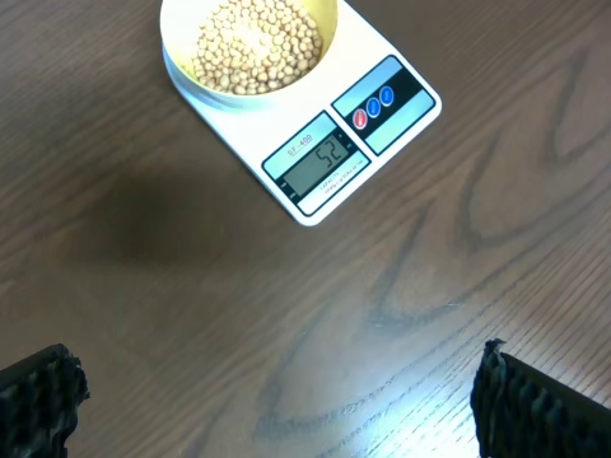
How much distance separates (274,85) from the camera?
0.317 meters

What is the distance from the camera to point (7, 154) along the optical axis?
1.079 feet

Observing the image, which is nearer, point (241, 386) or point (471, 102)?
point (241, 386)

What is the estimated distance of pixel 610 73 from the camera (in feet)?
1.188

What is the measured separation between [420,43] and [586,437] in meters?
0.357

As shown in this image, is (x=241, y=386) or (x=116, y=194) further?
(x=116, y=194)

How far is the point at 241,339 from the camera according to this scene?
0.308 metres

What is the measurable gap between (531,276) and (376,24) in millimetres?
245

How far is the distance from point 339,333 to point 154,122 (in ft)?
0.746

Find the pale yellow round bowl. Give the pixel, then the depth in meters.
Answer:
[173,51], 0.296 meters

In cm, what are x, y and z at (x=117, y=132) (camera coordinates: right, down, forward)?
(-15.7, -8.0, 33.6)

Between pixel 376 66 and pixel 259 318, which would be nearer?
pixel 259 318

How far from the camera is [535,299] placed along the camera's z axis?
32.3 cm

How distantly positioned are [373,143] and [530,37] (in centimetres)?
17.7

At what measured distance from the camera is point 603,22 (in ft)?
1.219

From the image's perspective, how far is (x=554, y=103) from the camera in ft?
1.164

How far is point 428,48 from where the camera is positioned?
36.1cm

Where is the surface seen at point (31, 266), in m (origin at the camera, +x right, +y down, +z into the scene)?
(-0.217, 0.030, 0.312)
